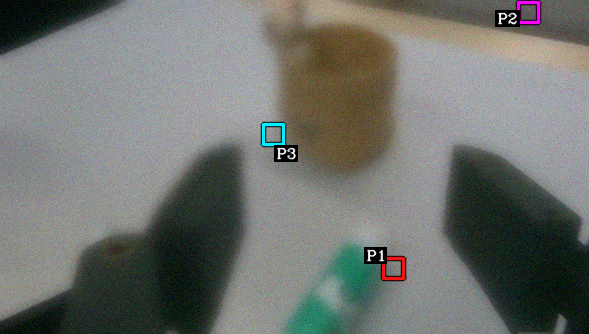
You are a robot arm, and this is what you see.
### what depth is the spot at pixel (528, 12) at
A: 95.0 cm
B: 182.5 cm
B

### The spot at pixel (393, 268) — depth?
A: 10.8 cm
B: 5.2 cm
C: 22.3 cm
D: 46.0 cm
C

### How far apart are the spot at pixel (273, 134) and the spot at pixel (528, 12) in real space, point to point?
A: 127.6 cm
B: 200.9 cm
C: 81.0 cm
B

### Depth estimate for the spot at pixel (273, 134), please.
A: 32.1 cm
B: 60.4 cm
A

